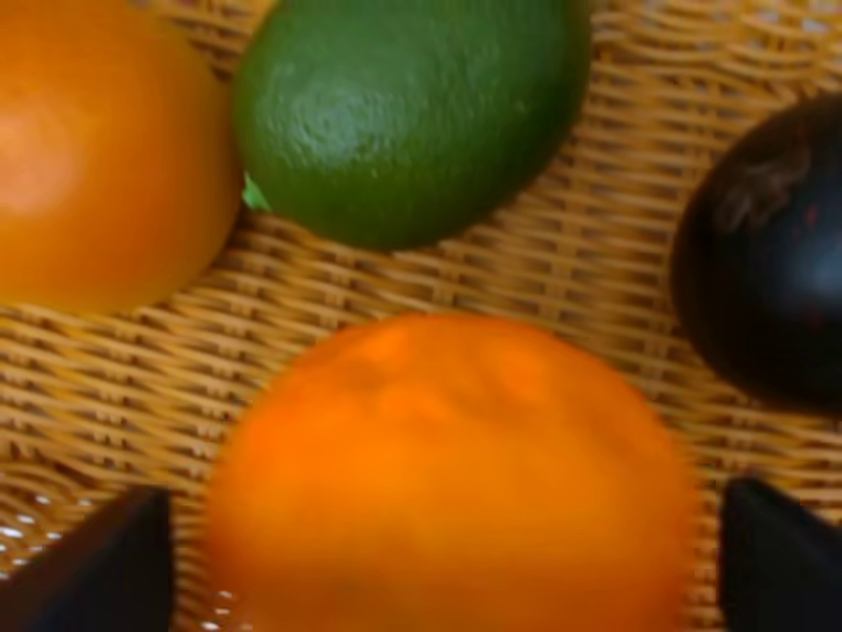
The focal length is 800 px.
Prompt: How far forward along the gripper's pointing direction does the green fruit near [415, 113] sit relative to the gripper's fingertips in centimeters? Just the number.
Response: 5.8

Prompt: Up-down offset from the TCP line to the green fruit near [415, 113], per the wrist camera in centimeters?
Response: 5.0 up

